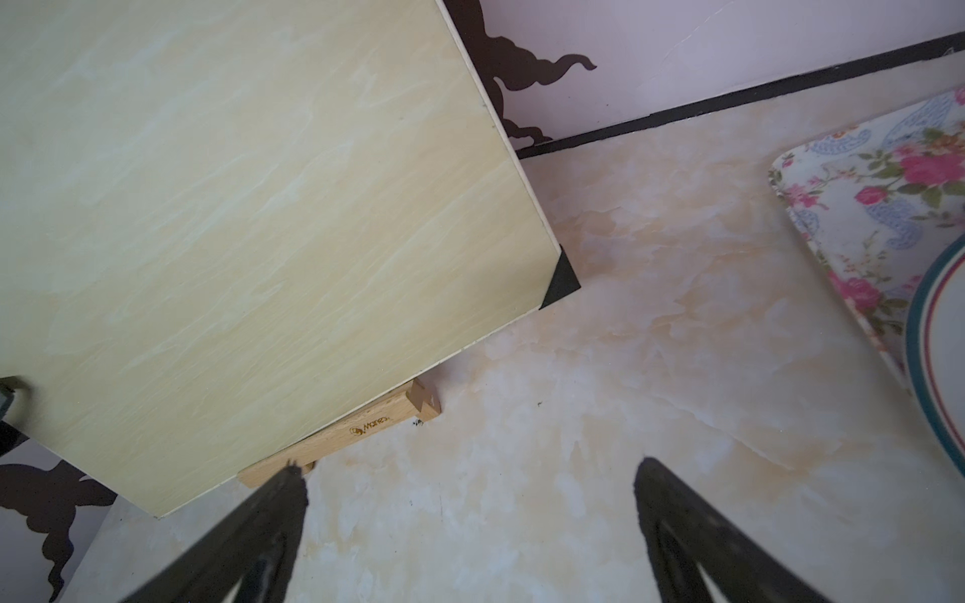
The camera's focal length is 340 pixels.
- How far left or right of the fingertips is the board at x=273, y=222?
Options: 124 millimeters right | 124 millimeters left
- 124 millimeters left
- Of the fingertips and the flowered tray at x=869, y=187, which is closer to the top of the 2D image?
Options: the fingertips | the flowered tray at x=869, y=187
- the flowered tray at x=869, y=187
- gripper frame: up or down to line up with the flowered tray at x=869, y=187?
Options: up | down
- up
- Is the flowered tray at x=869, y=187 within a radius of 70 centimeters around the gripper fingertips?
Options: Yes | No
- Yes
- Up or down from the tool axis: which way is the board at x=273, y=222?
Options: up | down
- up
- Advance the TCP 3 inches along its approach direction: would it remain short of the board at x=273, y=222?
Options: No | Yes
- Yes
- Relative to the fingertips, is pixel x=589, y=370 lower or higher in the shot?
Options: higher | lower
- higher
